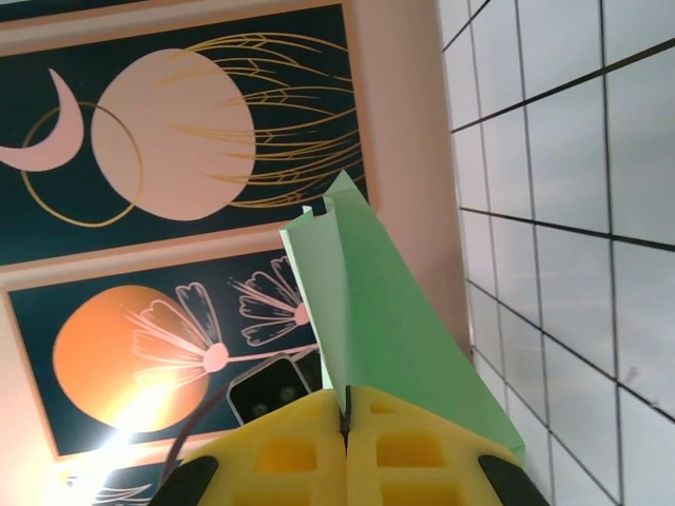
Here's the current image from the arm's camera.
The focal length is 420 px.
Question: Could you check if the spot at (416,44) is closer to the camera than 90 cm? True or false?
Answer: true

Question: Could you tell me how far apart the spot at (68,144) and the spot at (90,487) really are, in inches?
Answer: That's roughly 24.4 in.

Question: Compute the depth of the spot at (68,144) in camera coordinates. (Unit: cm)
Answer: I'd say 64.3 cm.

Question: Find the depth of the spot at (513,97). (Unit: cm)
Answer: About 36.2 cm from the camera.

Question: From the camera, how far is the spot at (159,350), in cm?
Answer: 70.9 cm from the camera.

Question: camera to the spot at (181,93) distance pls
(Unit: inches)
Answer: The camera is 24.8 in from the spot at (181,93).

